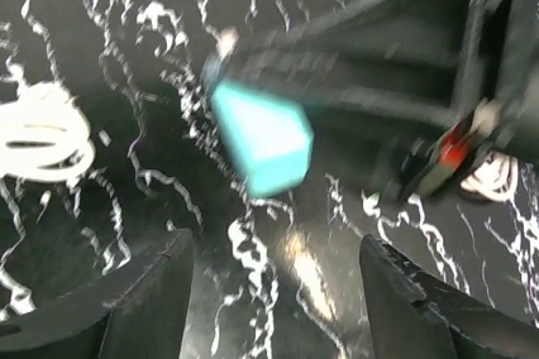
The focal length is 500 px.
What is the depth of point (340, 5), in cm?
49.2
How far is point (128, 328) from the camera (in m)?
0.089
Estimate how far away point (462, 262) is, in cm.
47.8
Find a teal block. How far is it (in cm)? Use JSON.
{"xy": [266, 132], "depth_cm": 17.2}
